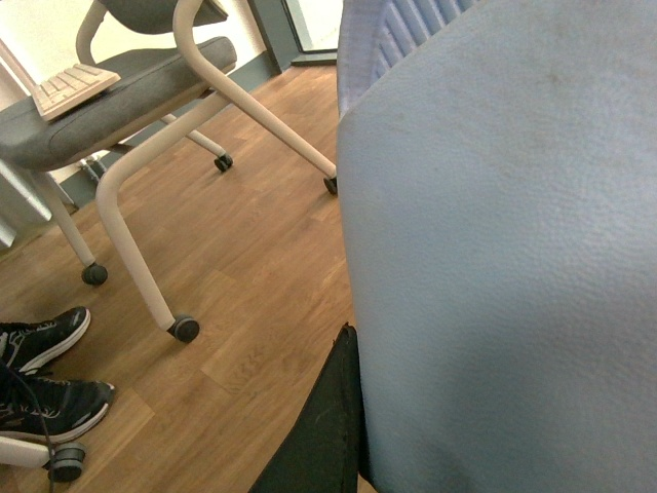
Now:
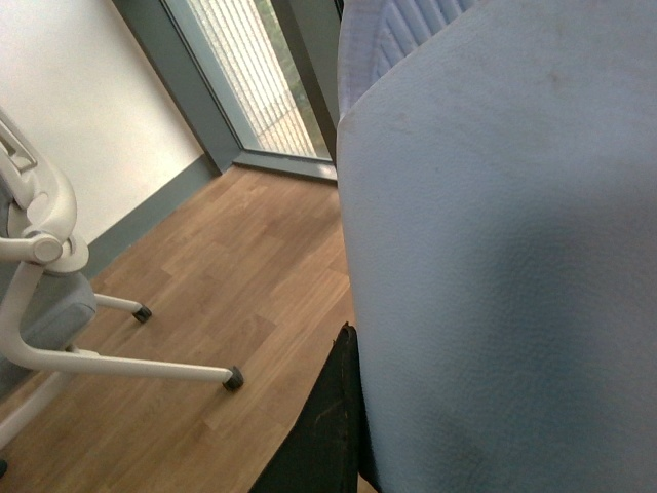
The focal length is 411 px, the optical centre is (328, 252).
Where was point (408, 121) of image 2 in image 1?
moved
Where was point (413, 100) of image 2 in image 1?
moved
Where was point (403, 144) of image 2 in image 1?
moved
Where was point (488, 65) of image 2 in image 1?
moved
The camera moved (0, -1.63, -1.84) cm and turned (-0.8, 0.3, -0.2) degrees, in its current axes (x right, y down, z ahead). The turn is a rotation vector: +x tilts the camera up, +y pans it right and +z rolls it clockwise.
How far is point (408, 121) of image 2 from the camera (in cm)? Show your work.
Same point in image 1: it moved, so can't triangulate
Depth by eye ≈ 7.0 cm
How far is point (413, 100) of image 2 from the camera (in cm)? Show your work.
Same point in image 1: it moved, so can't triangulate
Depth by eye ≈ 7.0 cm
